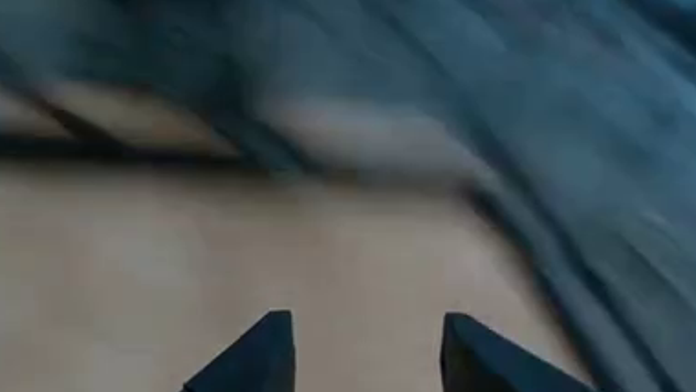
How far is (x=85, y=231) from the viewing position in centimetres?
54.0

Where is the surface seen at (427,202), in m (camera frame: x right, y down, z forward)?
(0.095, 0.009, 0.729)

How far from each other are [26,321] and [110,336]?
0.069 metres

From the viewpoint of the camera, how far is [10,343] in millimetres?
443

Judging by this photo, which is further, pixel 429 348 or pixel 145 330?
pixel 429 348

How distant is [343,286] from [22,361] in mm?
291

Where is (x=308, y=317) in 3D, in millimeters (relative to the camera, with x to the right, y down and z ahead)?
(-37, 113, 543)

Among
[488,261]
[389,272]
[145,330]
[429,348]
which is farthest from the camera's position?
[488,261]

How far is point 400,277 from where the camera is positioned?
2.026ft

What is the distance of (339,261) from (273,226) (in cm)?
7.8

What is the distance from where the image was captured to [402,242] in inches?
25.96

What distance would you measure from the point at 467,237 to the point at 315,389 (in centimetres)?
29.1

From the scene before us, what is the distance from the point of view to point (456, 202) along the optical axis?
74.7cm

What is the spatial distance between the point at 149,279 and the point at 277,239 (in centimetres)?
14.0

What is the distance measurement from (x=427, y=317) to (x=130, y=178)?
1.096 ft

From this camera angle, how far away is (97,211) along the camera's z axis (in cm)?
56.4

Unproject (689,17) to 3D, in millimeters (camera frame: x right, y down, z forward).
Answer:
(1409, -734, 2622)

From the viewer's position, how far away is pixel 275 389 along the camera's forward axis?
8.2 centimetres

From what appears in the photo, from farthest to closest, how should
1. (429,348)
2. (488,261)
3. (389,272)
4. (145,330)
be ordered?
(488,261) → (389,272) → (429,348) → (145,330)

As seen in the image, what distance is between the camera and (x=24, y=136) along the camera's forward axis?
61.1cm

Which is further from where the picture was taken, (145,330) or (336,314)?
(336,314)

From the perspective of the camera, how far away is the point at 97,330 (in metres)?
0.473
